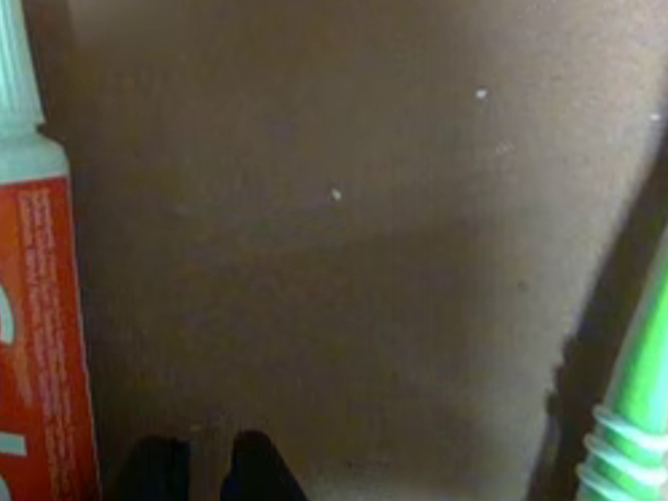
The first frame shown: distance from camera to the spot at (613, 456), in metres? 0.105 m.
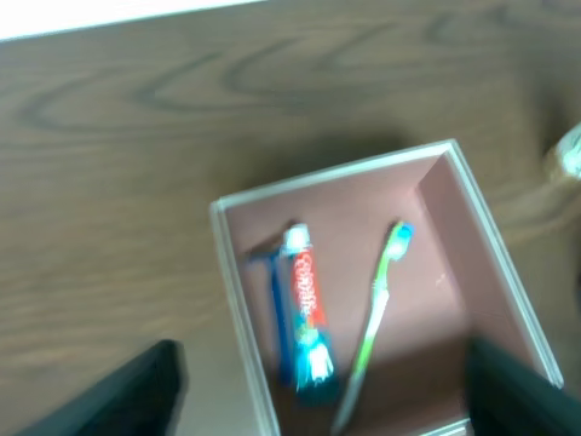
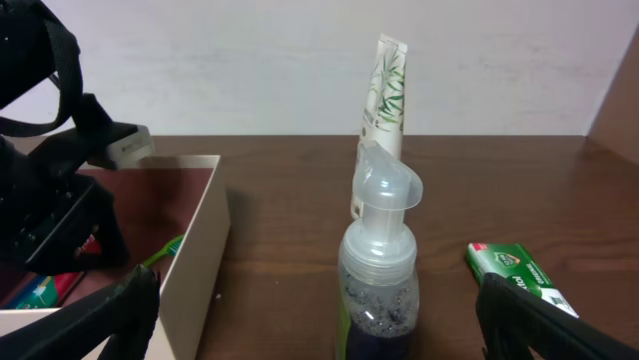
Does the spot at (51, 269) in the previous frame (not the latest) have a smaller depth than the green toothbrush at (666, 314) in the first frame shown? No.
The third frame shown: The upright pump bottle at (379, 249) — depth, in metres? 0.163 m.
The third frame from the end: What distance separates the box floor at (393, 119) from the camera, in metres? 0.106 m.
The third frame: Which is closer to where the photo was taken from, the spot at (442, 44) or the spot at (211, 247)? The spot at (211, 247).
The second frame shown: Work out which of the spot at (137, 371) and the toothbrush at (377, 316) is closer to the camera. The spot at (137, 371).
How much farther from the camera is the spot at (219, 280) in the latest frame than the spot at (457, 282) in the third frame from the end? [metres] 0.206 m.
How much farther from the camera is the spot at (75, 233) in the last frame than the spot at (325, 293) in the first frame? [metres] 0.115 m.
